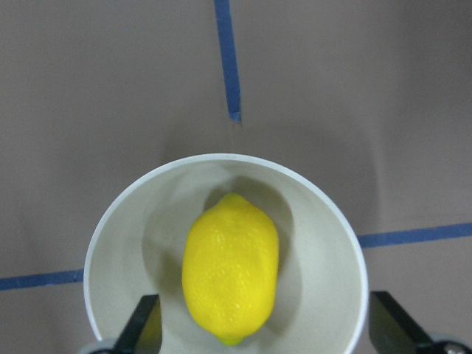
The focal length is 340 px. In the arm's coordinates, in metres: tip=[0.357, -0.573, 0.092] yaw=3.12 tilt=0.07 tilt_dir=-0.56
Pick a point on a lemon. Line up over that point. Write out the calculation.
Lemon: at (230, 276)
Where the gripper would land: (262, 274)
Error right in the picture ≈ -0.018 m
Error up in the picture ≈ 0.000 m
Picture right, in the arm's axes = (cos(yaw), sin(yaw)) = (cos(3.12), sin(3.12)) = (-1.000, 0.022)
Picture up, in the arm's axes = (-sin(yaw), cos(yaw)) = (-0.022, -1.000)
Move = error right × picture right + error up × picture up = -0.018 × (-1.000, 0.022) + 0.000 × (-0.022, -1.000) = (0.018, 0.000) m
New position = tip + move = (0.357, -0.573) + (0.018, 0.000) = (0.375, -0.573) m
Length of the move = √(0.018² + 0.000²) = 0.018 m
Lined up to begin with (within 0.02 m)? 0.018 < 0.02, so yes
